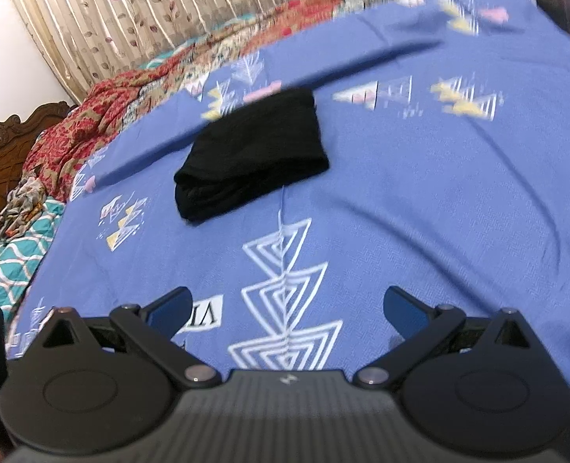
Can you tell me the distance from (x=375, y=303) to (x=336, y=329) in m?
0.04

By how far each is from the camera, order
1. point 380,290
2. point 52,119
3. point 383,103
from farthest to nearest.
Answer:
1. point 52,119
2. point 383,103
3. point 380,290

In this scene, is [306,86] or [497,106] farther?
[306,86]

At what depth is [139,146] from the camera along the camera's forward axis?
66.5 cm

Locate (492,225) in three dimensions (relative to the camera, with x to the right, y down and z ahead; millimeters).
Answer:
(168, -3, 195)

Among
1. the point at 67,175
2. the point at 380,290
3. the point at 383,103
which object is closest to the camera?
the point at 380,290

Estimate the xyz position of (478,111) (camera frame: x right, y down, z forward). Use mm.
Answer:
(242, -148, 286)

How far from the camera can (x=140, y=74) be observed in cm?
103.5

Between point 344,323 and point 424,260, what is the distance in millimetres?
77

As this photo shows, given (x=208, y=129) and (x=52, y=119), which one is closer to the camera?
(x=208, y=129)

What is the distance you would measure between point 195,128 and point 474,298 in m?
0.60

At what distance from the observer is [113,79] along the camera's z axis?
102.5 cm

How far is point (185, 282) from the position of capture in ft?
1.06

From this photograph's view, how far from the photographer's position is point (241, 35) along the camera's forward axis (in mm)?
734

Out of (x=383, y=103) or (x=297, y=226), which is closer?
(x=297, y=226)

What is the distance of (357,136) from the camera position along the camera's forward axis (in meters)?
0.36

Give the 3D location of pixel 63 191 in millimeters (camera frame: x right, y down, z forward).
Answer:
(-745, -128, 775)

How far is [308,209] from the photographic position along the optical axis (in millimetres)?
311

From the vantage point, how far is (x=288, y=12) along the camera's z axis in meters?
0.72

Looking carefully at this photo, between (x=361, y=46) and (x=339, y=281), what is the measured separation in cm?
49.1

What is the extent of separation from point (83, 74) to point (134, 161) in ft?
3.57

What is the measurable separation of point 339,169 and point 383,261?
0.14 meters

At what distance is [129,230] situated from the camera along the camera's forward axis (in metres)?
0.46
